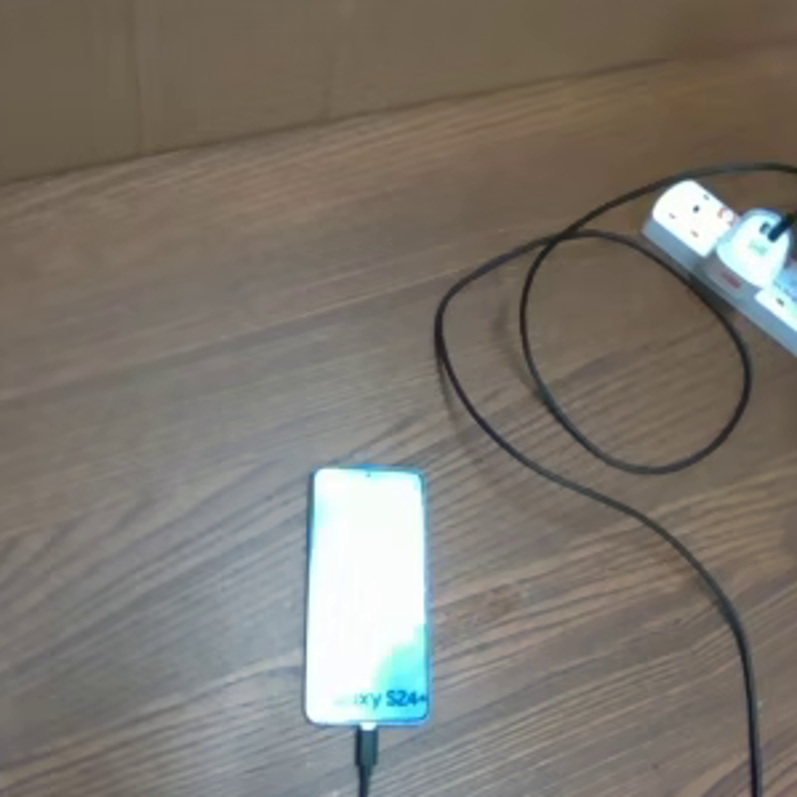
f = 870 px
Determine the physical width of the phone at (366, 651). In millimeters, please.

approx. 74 mm

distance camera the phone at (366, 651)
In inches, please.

approx. 20.9 in

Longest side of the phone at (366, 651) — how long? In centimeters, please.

approx. 15.8 cm

